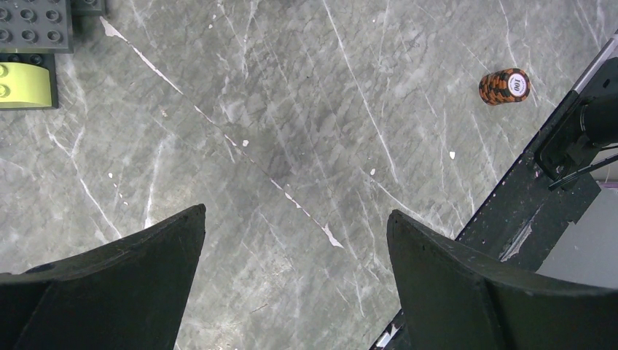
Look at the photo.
Query: From the fingertips, how far forward (along the gripper axis) is the yellow brick at (25, 84)? Roughly is fine. Spell it out.
Result: Thirteen centimetres
Query: Would the black mounting rail at (554, 146) remain out ahead of the end effector after it moves 50 centimetres forward? Yes or no?
Result: No
Query: Relative to my fingertips, how far to the side is the yellow brick at (25, 84)? Roughly is fine. Spell it out.
Result: Left by twenty-two centimetres
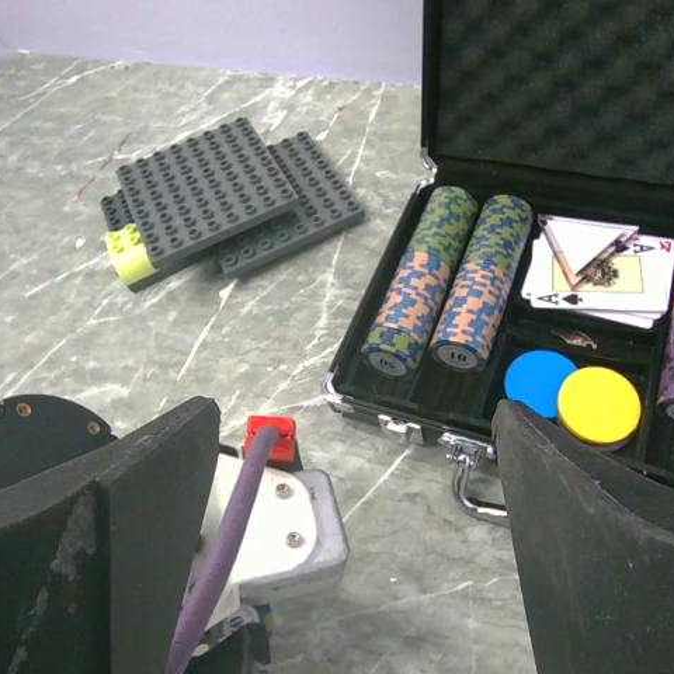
Query: From the fingertips, how far forward (along the gripper axis) is the blue disc at (541, 382)? Roughly is fine. Spell it out.
Result: Fifteen centimetres
Query: Would the yellow disc at (598, 405) remain out ahead of the end effector after it moves 20 centimetres forward? Yes or no?
Result: No
Query: Relative to my fingertips, how far to the side is the blue disc at (541, 382)? Roughly is fine. Spell it out.
Result: Right by eleven centimetres
